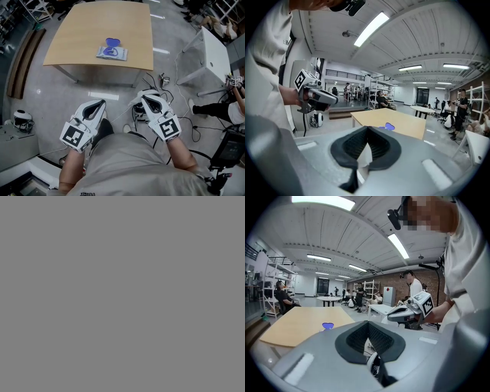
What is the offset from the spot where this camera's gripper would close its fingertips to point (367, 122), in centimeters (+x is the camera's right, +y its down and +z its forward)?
(0.6, 27.9, 61.9)

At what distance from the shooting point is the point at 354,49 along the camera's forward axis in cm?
199.3

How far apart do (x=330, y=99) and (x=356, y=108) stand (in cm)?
321.1

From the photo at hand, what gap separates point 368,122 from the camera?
71.6 centimetres

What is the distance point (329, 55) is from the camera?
207.2 cm

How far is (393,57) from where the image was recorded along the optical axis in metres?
2.19

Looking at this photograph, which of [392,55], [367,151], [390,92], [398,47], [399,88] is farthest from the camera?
[399,88]

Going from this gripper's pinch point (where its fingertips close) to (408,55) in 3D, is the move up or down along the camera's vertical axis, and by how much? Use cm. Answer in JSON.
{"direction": "up", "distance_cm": 189.5}

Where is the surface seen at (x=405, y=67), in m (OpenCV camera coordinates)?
(1.890, -1.518, 2.457)

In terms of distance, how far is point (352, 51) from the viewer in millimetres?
2143

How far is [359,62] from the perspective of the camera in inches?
116.63

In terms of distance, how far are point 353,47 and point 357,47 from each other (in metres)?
0.14

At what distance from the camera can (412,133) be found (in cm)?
47.7

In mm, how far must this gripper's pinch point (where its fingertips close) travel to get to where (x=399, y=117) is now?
1043

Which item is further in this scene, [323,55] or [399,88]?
[399,88]

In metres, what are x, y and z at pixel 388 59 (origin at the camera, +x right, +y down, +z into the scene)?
(1.077, -1.979, 2.612)

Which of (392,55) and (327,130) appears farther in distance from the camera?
(392,55)

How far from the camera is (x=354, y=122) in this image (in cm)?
100.5

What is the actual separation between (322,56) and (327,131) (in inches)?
120.68

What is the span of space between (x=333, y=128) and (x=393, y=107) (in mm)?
3793

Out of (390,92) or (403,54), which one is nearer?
(403,54)

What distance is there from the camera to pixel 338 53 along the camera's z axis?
216.1 cm

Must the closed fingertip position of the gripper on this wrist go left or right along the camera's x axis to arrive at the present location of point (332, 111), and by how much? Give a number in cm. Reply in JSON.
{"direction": "left", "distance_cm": 161.4}

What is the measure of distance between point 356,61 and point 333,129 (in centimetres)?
329.1

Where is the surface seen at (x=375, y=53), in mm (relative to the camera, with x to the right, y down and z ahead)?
(342, -2007, 2226)

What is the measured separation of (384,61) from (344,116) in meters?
3.43

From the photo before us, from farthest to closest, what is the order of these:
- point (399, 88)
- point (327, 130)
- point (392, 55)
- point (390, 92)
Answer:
1. point (399, 88)
2. point (390, 92)
3. point (392, 55)
4. point (327, 130)
